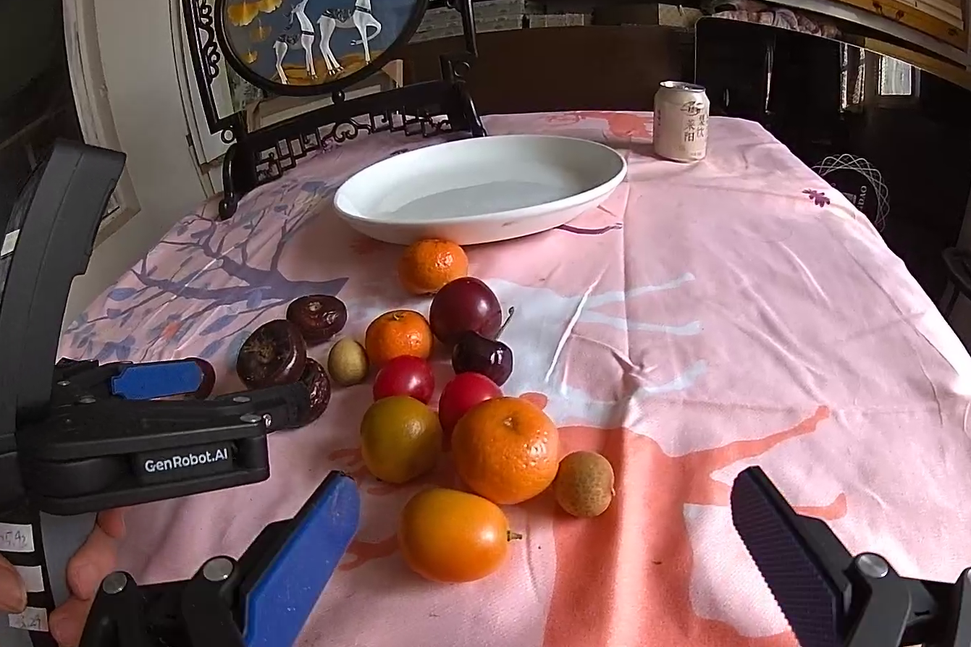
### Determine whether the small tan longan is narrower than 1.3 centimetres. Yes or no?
No

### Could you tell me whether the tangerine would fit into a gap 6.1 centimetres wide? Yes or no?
Yes

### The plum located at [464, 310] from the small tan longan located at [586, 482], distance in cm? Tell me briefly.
Approximately 11.3 centimetres.

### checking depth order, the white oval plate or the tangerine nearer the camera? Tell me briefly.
The tangerine, I think.

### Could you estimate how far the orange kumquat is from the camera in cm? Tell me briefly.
It's about 13.5 centimetres away.

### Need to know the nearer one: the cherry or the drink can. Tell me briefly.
the cherry

